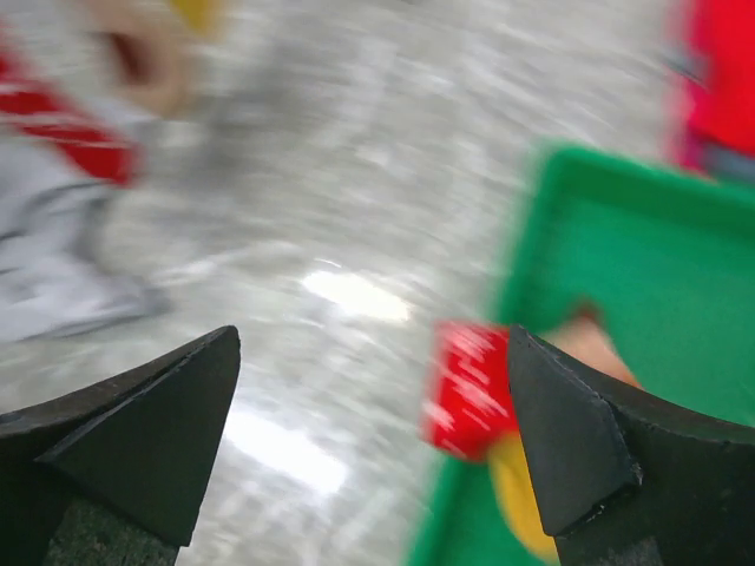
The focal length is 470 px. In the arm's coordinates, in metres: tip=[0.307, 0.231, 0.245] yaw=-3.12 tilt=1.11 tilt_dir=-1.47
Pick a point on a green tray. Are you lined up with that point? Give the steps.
Green tray: pixel (654, 244)
Spot straight below the gripper: (426, 370)
Offset right in the image ≈ 0.184 m
Offset up in the image ≈ 0.098 m
Image right, in the arm's axes = (cos(yaw), sin(yaw)) = (cos(-3.12), sin(-3.12)) = (-1.000, -0.022)
Image up, in the arm's axes = (-sin(yaw), cos(yaw)) = (0.022, -1.000)
Move = offset right × image right + offset up × image up = 0.184 × (-1.000, -0.022) + 0.098 × (0.022, -1.000) = (-0.182, -0.102) m
Goal = tip + move = (0.307, 0.231) + (-0.182, -0.102) = (0.125, 0.129) m
Distance to move = √((-0.182)² + (-0.102)²) = 0.209 m
Lined up (within 0.02 m)? 0.209 ≥ 0.02, so no
